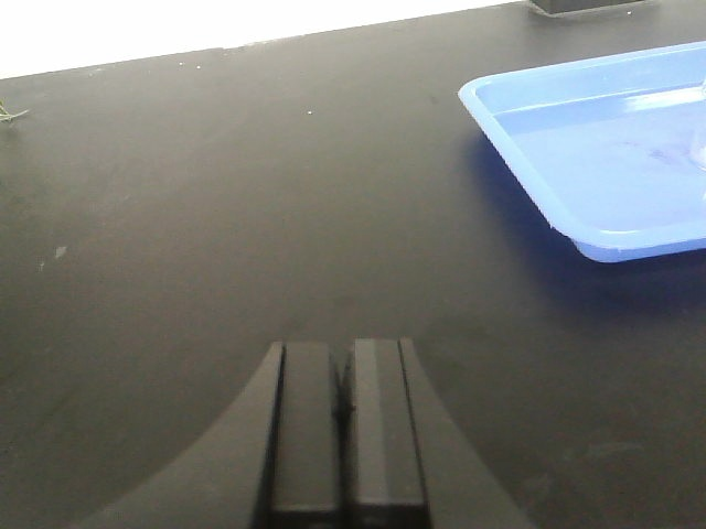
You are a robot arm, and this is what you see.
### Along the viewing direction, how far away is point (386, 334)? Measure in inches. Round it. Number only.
11

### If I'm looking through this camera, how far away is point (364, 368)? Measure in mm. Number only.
99

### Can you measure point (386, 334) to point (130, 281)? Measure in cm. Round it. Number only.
18

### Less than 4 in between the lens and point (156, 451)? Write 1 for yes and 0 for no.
0

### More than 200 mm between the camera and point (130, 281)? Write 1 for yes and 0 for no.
1

